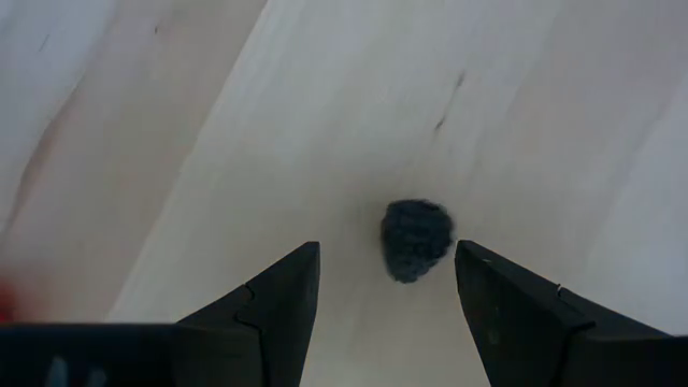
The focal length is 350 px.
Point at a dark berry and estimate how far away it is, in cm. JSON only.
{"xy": [416, 239], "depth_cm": 10.6}
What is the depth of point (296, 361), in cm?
7.9
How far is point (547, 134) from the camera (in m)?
0.12
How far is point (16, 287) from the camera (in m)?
0.12
